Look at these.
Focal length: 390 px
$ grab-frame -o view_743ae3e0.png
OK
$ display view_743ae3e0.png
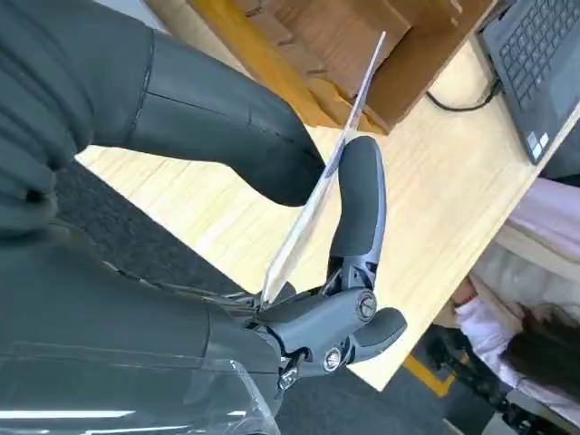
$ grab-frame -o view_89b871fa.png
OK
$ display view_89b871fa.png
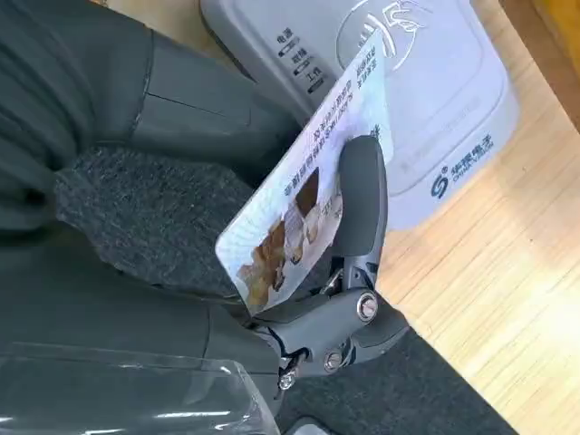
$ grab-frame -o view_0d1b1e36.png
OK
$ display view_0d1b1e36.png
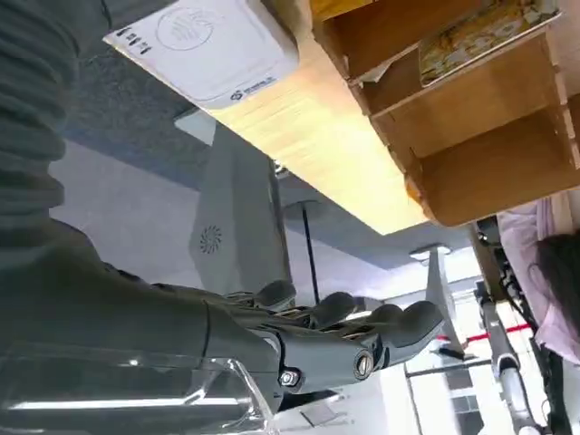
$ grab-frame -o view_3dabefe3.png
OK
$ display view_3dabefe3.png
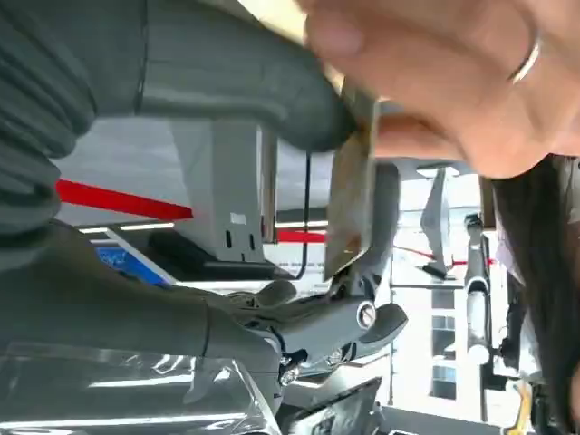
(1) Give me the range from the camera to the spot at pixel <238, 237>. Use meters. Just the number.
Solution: 1.048
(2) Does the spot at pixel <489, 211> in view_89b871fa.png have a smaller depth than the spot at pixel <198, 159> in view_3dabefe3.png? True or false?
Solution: true
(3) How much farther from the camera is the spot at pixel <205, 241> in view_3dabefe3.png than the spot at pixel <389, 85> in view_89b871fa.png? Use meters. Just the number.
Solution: 0.879
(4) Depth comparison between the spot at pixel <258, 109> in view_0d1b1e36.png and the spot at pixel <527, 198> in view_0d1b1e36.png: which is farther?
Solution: spot at pixel <258, 109> in view_0d1b1e36.png
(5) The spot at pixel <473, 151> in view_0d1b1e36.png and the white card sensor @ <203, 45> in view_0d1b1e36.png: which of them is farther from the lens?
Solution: spot at pixel <473, 151> in view_0d1b1e36.png
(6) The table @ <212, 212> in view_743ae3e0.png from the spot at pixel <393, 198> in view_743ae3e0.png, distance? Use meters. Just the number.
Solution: 0.226
